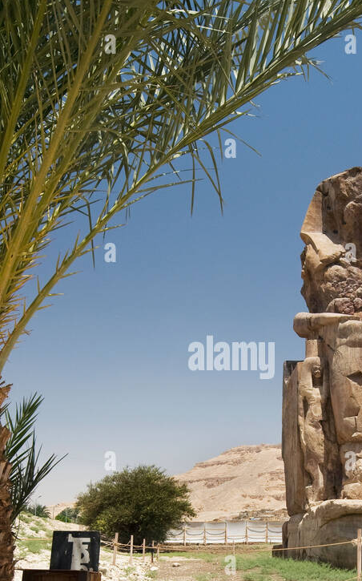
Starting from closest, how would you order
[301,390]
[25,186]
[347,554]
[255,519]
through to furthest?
[25,186] < [347,554] < [301,390] < [255,519]

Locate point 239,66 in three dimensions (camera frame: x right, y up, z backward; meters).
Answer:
(0.34, 1.22, -3.91)

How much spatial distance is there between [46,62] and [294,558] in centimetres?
1150

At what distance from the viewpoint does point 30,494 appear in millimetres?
4794

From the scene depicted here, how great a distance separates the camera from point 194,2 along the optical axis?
13.3 ft

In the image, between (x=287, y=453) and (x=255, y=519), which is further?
(x=255, y=519)

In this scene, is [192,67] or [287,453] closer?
[192,67]

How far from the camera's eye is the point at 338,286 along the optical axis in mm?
14060

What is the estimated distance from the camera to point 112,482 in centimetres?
2579

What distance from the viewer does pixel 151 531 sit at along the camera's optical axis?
2399cm

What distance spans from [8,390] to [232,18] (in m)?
2.26

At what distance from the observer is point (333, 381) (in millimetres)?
12770

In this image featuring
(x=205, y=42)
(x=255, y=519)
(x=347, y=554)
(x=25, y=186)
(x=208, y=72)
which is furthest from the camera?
(x=255, y=519)

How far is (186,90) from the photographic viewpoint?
386 centimetres

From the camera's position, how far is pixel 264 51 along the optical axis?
152 inches

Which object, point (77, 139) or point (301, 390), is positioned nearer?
point (77, 139)

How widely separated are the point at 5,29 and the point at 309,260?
11905 millimetres

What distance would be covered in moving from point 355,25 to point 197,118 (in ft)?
3.16

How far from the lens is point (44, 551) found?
13.3 metres

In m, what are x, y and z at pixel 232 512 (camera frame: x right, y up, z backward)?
(4.66, -20.23, -58.46)

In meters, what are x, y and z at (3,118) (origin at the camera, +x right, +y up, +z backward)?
(-0.82, 0.78, -3.34)

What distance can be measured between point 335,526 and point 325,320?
4162 millimetres

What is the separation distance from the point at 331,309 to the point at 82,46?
37.9ft
